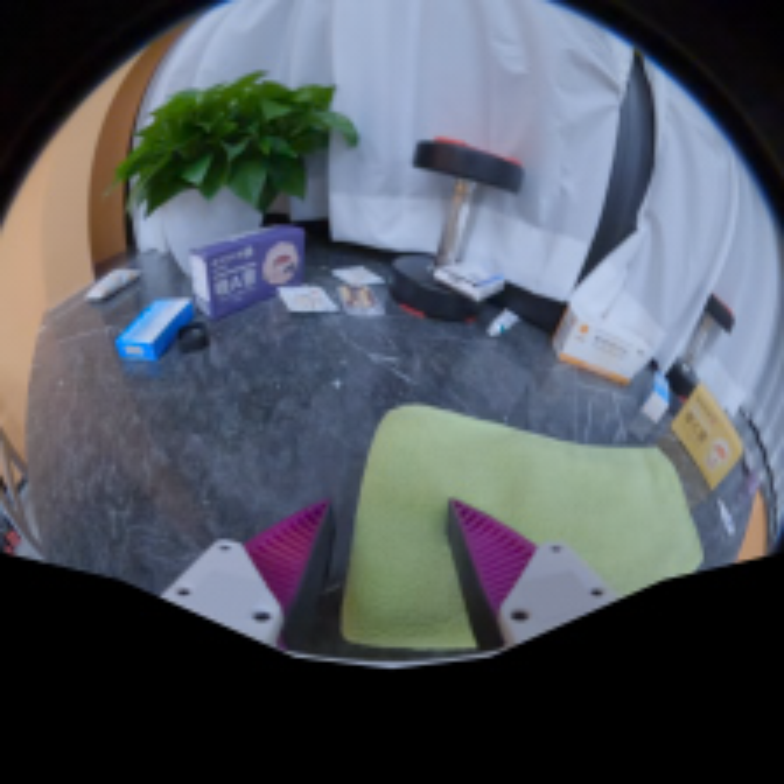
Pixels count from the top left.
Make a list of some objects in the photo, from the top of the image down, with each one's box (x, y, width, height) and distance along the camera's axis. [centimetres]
1. black dumbbell: [388, 136, 134, 186], 41.8 cm
2. black round object: [413, 140, 109, 52], 30.0 cm
3. purple box: [189, 224, 115, 94], 34.7 cm
4. black round object: [388, 256, 92, 66], 41.9 cm
5. white packet: [332, 266, 53, 21], 50.5 cm
6. small white box: [434, 266, 70, 35], 38.7 cm
7. white packet: [280, 287, 60, 25], 41.5 cm
8. blue box: [116, 298, 80, 62], 29.3 cm
9. small white box: [553, 304, 98, 81], 39.9 cm
10. black round object: [178, 326, 32, 28], 30.8 cm
11. green cloth: [343, 406, 361, 245], 21.4 cm

